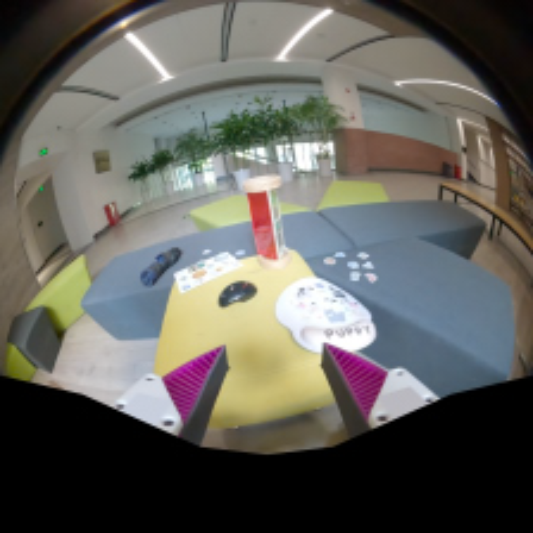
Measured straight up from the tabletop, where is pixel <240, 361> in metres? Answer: 0.000
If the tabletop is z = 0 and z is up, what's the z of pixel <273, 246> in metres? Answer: 0.067
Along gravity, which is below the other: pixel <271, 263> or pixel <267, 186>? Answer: pixel <271, 263>
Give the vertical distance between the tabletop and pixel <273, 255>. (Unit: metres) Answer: 0.039
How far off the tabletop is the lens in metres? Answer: 0.338
